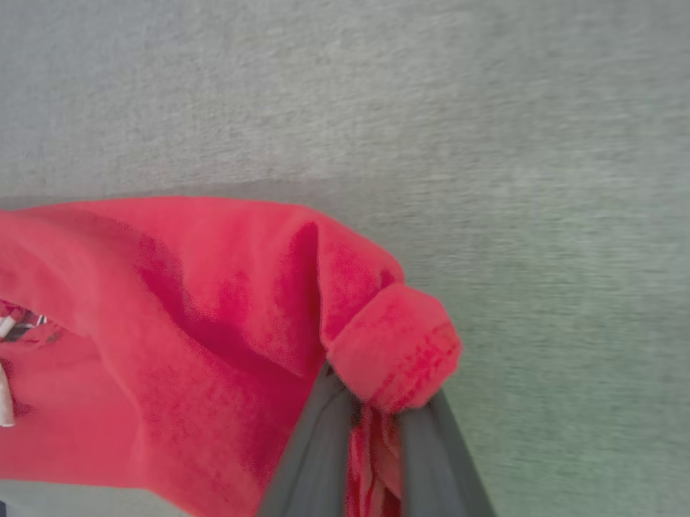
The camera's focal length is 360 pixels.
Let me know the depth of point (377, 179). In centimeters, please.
Looks like 12.4 cm.

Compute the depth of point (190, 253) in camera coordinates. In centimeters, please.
Maybe 13.9 cm.

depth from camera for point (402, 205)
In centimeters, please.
Roughly 12.1 cm.

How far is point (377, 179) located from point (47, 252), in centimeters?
My estimate is 15.2 cm.

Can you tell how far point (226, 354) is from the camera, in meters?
0.136 m.

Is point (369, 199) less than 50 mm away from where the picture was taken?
no

